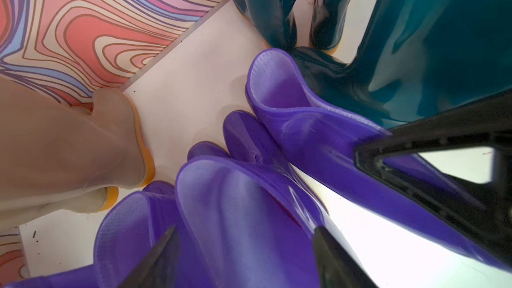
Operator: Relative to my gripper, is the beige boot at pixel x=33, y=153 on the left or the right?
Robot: left
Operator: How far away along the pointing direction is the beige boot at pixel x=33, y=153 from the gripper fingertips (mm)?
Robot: 132
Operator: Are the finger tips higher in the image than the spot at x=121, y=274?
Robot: yes
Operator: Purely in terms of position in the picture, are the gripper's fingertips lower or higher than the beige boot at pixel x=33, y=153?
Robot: lower
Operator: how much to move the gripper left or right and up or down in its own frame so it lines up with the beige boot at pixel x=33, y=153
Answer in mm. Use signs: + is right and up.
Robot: [-240, -48]
